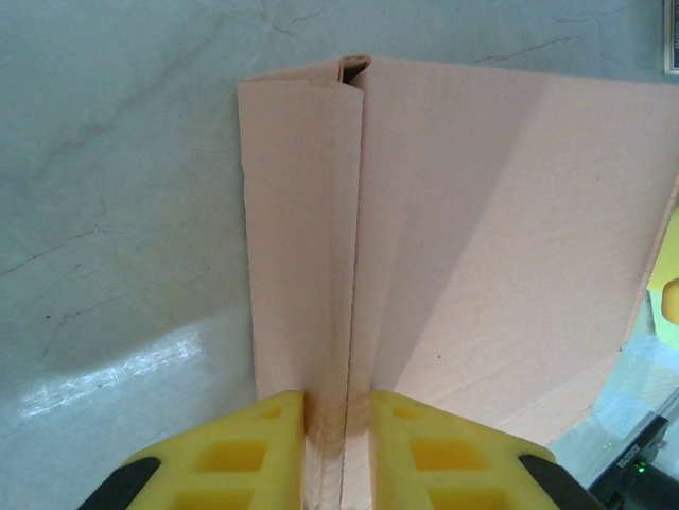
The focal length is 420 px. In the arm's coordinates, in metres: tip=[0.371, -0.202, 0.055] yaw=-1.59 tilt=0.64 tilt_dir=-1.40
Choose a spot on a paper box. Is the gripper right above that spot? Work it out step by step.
Paper box: at (453, 220)
Where the gripper would land: (337, 414)
Offset right in the picture: about 0.027 m
Offset up in the picture: about 0.041 m
Picture right, in the arm's axes = (cos(yaw), sin(yaw)) = (cos(-1.59), sin(-1.59)) = (-0.019, -1.000)
Picture up, in the arm's axes = (-sin(yaw), cos(yaw)) = (1.000, -0.019)
Move = offset right * picture right + offset up * picture up = 0.027 * (-0.019, -1.000) + 0.041 * (1.000, -0.019) = (0.040, -0.028) m
Goal = tip + move = (0.371, -0.202) + (0.040, -0.028) = (0.411, -0.230) m
Distance to move = sqrt(0.040^2 + (-0.028)^2) = 0.049 m
Lined up (within 0.02 m)? 0.049 >= 0.02, so no
